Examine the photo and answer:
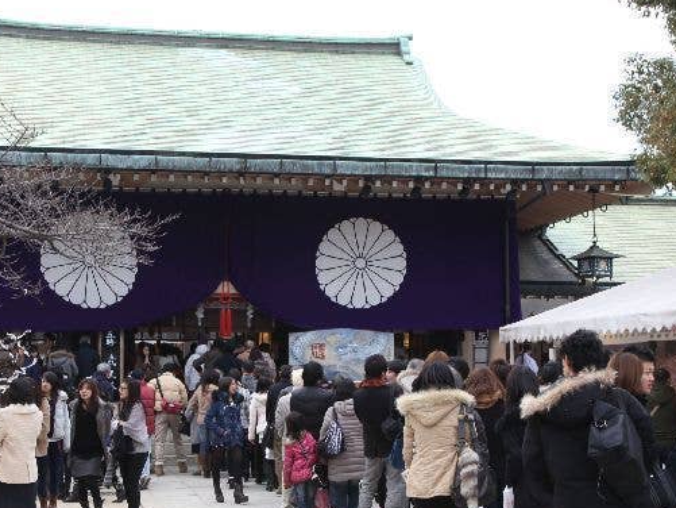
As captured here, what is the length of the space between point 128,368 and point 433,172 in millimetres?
5559

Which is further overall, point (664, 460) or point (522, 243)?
point (522, 243)

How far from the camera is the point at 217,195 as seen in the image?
17189 mm

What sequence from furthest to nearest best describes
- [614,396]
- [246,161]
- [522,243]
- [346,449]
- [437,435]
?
1. [522,243]
2. [246,161]
3. [346,449]
4. [437,435]
5. [614,396]

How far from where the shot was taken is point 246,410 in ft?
42.7

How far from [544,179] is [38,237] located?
285 inches

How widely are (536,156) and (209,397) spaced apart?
6454 mm

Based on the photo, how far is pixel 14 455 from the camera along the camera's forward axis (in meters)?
8.54

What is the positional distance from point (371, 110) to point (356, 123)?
109 cm

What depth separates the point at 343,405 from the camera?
9.78 metres

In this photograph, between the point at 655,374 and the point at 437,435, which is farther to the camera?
the point at 655,374

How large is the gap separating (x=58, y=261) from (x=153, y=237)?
4.62ft

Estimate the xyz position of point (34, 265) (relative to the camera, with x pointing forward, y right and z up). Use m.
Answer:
(16.35, -4.38, -0.16)

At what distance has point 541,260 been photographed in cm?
1978

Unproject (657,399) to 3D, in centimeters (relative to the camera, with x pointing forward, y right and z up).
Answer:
(1023, 284, -129)

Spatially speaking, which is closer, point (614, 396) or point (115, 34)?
point (614, 396)

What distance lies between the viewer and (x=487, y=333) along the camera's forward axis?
18295 mm

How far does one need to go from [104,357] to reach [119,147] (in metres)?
3.19

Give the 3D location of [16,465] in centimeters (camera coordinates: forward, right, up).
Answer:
(851, -244, -160)

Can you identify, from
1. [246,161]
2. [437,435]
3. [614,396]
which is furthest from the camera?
[246,161]

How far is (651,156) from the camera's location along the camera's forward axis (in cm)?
1471

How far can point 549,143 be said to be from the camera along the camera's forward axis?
17725 mm

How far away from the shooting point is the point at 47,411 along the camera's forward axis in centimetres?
1086
